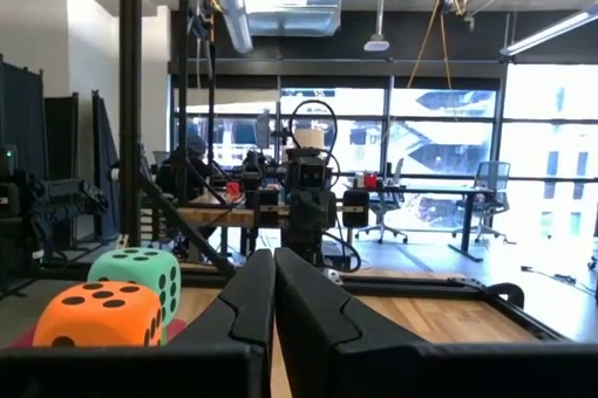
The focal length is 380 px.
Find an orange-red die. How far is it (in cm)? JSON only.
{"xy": [103, 313], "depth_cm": 27.3}
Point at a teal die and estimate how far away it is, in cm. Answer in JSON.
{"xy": [145, 266], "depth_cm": 39.9}
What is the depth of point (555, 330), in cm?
58.9
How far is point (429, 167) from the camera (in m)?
4.654
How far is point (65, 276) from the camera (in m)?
0.838
